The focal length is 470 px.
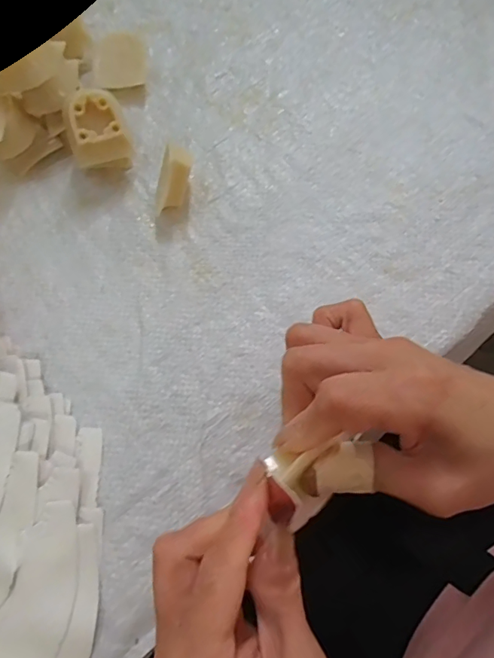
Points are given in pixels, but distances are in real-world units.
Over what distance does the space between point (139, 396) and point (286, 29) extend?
0.31 m

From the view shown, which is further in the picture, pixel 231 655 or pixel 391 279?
pixel 391 279

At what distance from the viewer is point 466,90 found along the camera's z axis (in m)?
0.34

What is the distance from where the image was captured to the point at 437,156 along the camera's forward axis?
1.072ft

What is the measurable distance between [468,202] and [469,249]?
0.04 metres

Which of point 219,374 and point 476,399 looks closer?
point 476,399

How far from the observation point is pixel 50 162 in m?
0.34

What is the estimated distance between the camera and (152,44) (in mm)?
371

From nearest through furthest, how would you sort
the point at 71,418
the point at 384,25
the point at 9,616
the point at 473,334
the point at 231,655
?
the point at 231,655, the point at 9,616, the point at 71,418, the point at 473,334, the point at 384,25

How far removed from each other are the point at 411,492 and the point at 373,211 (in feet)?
0.64

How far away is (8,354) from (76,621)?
0.504 ft

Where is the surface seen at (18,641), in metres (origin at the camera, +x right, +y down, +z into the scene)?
(-0.113, 0.155, 0.231)

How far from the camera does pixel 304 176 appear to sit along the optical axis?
32.6cm

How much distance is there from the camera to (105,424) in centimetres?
27.7

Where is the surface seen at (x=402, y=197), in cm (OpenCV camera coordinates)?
(10.6, -8.9, 31.8)

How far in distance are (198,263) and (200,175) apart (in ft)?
0.23

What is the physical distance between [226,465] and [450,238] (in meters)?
0.20

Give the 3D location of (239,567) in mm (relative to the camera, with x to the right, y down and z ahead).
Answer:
(-3, 88, 172)

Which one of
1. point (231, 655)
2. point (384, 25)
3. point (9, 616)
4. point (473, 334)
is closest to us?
point (231, 655)

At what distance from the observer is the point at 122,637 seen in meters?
0.24

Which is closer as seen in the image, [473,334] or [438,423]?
[438,423]

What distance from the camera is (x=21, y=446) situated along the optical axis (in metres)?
0.26

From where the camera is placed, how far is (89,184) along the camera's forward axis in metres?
0.33
